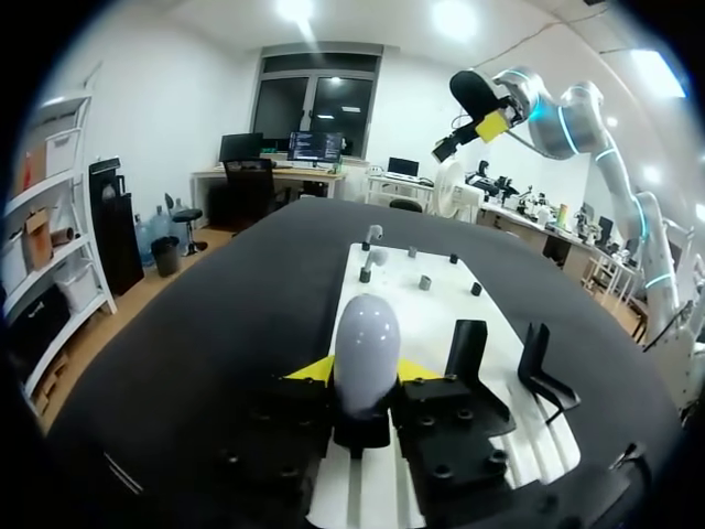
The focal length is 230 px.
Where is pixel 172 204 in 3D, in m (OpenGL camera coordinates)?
(-1.615, 0.552, -1.412)

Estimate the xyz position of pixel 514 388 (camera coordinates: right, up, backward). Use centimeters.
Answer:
(10.0, -7.8, -11.4)

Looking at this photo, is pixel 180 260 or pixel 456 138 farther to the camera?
pixel 180 260

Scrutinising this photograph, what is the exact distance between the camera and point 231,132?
231.7cm

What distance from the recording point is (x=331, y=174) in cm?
196.2

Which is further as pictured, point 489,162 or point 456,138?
point 489,162

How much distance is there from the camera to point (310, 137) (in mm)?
2116

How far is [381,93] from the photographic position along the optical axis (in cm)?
221.4

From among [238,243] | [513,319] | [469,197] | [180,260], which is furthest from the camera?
[180,260]

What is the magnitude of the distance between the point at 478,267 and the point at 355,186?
2359 millimetres

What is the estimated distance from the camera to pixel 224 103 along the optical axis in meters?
1.928

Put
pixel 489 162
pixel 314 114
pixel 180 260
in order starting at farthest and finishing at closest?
pixel 314 114
pixel 489 162
pixel 180 260

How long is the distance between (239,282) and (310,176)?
1934 millimetres

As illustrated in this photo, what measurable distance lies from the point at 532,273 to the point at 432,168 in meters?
2.591

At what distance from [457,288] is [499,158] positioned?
292.1cm

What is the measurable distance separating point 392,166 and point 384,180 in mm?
492

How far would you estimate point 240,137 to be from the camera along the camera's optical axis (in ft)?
6.787

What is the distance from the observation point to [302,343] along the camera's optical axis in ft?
0.481

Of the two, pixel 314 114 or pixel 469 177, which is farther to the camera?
pixel 314 114

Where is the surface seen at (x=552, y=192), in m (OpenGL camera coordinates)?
(2.605, 1.064, -2.261)

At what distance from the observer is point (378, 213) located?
1.794 feet

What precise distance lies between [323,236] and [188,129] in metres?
2.605

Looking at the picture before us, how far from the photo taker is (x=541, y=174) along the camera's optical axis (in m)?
2.208
